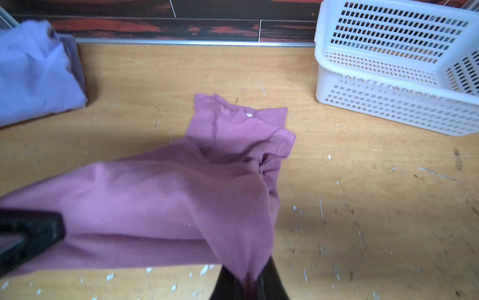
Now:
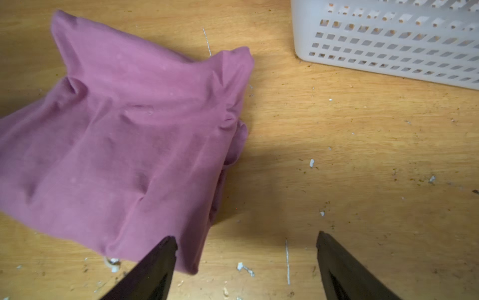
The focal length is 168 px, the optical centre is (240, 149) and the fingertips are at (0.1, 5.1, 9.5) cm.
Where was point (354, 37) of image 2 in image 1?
[350, 94]
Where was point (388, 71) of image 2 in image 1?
[367, 112]
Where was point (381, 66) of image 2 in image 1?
[363, 109]
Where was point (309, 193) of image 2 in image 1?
[329, 172]
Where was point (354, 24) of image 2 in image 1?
[350, 88]
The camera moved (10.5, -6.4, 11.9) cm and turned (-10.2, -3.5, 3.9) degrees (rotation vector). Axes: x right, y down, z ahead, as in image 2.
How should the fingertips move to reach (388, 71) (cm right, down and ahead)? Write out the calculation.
Match in image 1: (367, 112)
Lens distortion: small
With the camera's turn undone = (367, 112) rotated by (10.2, 3.5, -3.9) degrees = (389, 66)
Parallax in y = 66 − 71 = -5 px, too small to triangulate
Estimated depth ≈ 18.1 cm
Right of the camera ≈ 16.0 cm
Down from the camera ≈ -7.8 cm
Offset = (right, down, depth) − fingertips = (16.0, -7.8, 18.1) − (0.1, 5.1, 9.5) = (15.9, -12.9, 8.6) cm
Between the fingers? no
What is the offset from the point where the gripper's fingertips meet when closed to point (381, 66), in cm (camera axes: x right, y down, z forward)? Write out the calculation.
Match in image 1: (363, 109)
Lens distortion: small
With the camera's turn undone = (363, 109) rotated by (10.2, 3.5, -3.9) degrees = (384, 63)
Parallax in x = 384 − 381 = 3 px, too small to triangulate
Estimated depth ≈ 17.8 cm
Right of the camera ≈ 15.0 cm
Down from the camera ≈ -8.2 cm
Offset = (right, down, depth) − fingertips = (15.0, -8.2, 17.8) − (0.1, 5.1, 9.5) = (14.9, -13.3, 8.3) cm
Between the fingers? no
